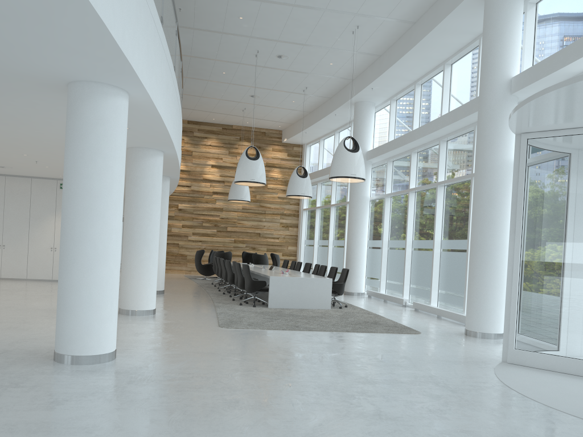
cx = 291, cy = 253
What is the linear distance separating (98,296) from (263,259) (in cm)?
1299

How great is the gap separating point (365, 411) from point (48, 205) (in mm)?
13562

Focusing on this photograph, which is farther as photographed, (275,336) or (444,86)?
(444,86)

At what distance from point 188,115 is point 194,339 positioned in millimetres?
15811

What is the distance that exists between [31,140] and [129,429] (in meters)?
7.28

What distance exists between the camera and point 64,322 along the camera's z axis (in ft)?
18.2

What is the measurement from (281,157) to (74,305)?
59.6 feet

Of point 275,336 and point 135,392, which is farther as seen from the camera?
point 275,336

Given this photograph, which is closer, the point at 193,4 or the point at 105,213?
the point at 105,213

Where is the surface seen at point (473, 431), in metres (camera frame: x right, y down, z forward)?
(1.48, 1.45, 4.10)

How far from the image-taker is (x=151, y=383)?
4.96 m

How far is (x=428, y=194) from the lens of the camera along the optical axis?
515 inches

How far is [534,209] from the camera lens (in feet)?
22.1

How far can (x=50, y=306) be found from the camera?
32.3 ft

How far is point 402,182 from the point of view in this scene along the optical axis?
48.1 feet

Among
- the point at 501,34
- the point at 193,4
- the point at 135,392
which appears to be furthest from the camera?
the point at 193,4

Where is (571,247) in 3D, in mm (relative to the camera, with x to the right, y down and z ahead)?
(3565, -72, 6433)

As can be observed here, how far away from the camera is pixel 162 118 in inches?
277

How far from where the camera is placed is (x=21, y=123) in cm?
783

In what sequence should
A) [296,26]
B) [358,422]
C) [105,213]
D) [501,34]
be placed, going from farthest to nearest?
1. [296,26]
2. [501,34]
3. [105,213]
4. [358,422]

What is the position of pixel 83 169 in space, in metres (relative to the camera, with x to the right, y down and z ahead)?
(-2.26, -0.91, 5.50)

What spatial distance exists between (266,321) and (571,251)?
17.0 ft

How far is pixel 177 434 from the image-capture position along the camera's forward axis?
12.1ft
